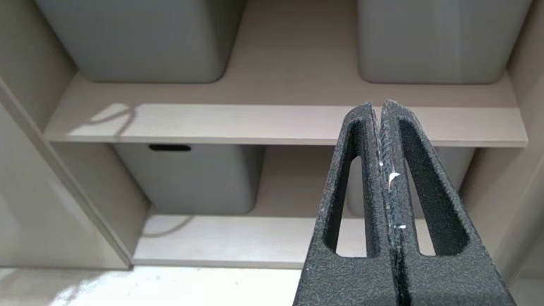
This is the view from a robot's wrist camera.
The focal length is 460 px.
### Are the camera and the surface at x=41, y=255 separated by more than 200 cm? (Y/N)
N

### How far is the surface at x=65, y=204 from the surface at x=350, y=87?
About 50.5 cm, straight-line.

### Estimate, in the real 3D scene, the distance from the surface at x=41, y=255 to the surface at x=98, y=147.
Straight line: 29.7 cm.

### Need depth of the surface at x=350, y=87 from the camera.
67.7 cm.

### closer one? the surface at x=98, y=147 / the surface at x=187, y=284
Going with the surface at x=98, y=147.

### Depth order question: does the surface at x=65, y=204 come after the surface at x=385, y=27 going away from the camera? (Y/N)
Y

